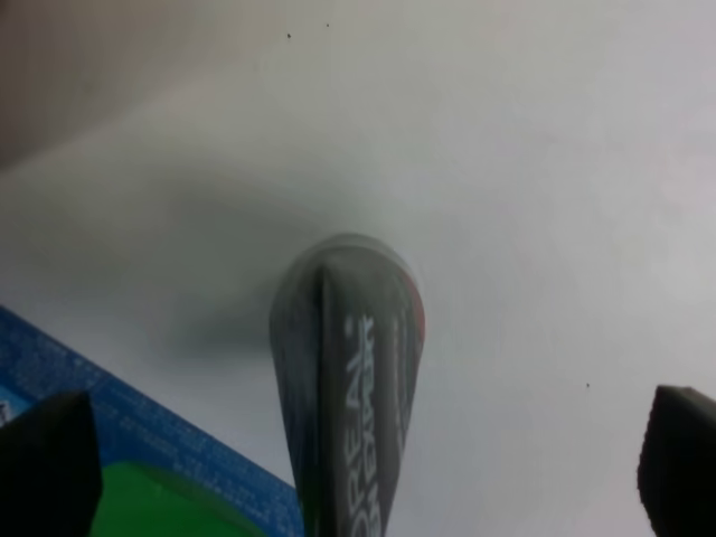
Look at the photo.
Q: From this vantage point, how far off is the surface at 505,421? No need to be exact.
A: 24cm
Q: Camera distance of the surface at 311,197? No need to be exact.
A: 23cm
Q: Say the depth of the surface at 74,209. No need to be exact.
A: 23cm
Q: Report the point-to-point distance between the surface at 394,67 and the surface at 505,421. No need to be exact.
A: 13cm
Q: how far apart the surface at 311,197 and the surface at 74,209
No need to be exact.
A: 8cm
Q: Depth estimate for the surface at 451,241, please. No need to be exact.
A: 23cm
Q: What depth would a depth sensor at the camera report for the surface at 394,67? No need to be exact.
A: 22cm
Q: Give me the depth of the surface at 508,200. No need to be exact.
A: 23cm
